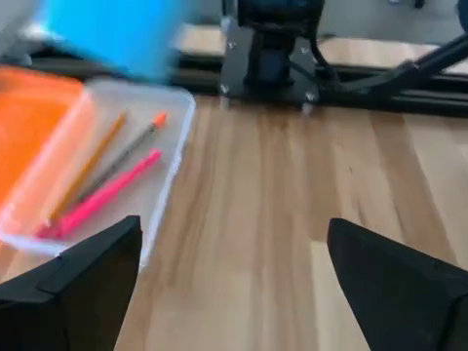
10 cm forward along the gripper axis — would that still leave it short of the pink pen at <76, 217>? Yes.
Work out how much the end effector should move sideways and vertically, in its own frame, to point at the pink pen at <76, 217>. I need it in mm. You'd move 141 mm to the left and 82 mm down.
